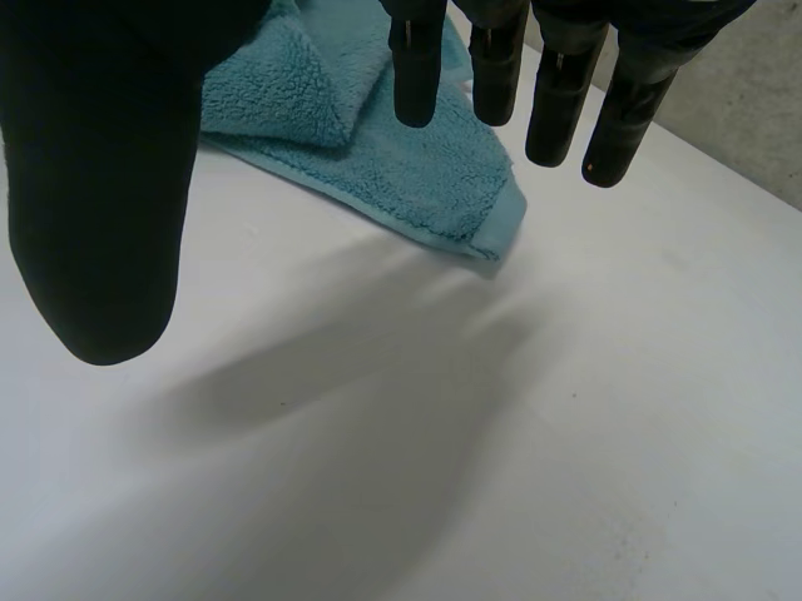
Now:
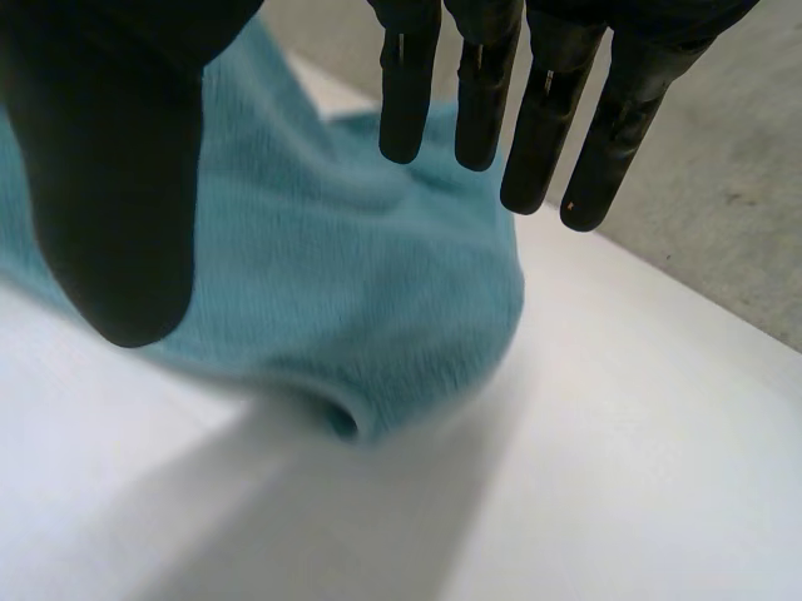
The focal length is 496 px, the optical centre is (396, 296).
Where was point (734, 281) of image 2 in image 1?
out of view
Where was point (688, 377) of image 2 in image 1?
out of view
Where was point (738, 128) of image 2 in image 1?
out of view
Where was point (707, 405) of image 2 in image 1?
out of view
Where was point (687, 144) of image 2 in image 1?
out of view
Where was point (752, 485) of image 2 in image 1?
out of view
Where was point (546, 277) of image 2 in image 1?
out of view
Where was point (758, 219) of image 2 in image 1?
out of view
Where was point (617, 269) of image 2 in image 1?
out of view
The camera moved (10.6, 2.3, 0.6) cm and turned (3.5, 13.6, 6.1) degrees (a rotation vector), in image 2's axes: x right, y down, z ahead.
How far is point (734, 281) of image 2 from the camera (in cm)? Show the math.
Same point in image 1: out of view, so can't triangulate
Depth ~ 56.0 cm
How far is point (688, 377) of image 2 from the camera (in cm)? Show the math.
Same point in image 1: out of view, so can't triangulate
Depth ~ 38.5 cm
